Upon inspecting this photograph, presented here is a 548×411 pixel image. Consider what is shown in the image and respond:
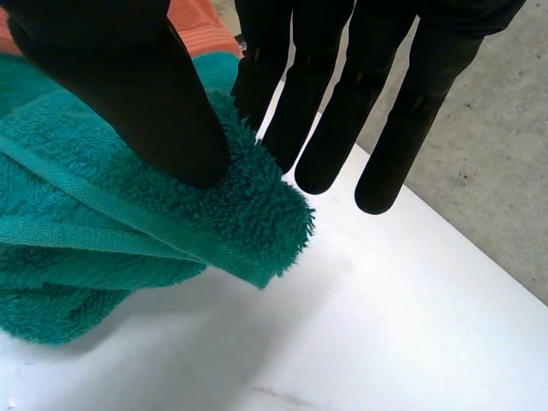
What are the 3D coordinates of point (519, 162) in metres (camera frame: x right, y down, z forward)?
(0.388, -0.064, 0.523)

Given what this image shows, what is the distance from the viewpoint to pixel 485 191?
0.558m

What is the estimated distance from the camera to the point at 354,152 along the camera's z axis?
24.53 inches

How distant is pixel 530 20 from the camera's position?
1.584 ft

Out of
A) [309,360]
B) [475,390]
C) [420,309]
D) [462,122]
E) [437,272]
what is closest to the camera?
[309,360]

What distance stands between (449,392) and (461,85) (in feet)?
1.550

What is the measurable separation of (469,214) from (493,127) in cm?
14.9

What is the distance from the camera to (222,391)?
0.207m

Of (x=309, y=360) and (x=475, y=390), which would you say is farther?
(x=475, y=390)

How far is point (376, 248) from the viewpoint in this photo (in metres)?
0.394

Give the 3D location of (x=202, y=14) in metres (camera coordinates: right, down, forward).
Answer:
(-0.103, -0.283, 0.503)

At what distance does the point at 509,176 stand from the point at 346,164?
26.0 centimetres

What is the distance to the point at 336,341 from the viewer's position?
261 mm

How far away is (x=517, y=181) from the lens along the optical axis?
0.529m

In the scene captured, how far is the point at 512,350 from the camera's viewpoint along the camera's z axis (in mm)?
379

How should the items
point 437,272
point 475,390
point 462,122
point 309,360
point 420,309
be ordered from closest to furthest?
point 309,360 → point 475,390 → point 420,309 → point 437,272 → point 462,122

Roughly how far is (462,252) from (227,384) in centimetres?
45.9

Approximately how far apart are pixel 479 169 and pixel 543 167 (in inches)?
3.30

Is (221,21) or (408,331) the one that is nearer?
(408,331)

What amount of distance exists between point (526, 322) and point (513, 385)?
0.538 feet

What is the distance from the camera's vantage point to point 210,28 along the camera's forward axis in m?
0.508

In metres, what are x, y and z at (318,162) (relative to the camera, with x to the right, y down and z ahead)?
(0.020, -0.017, 0.144)
